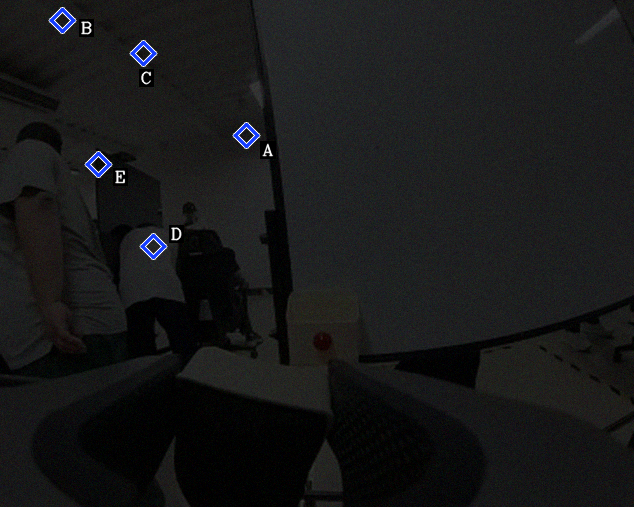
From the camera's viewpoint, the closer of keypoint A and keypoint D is keypoint D.
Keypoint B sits 83.8 centimetres from the camera.
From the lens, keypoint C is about 169.1 centimetres away.
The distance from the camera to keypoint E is 113.8 centimetres.
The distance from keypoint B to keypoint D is 184.6 centimetres.
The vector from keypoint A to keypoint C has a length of 197.9 centimetres.
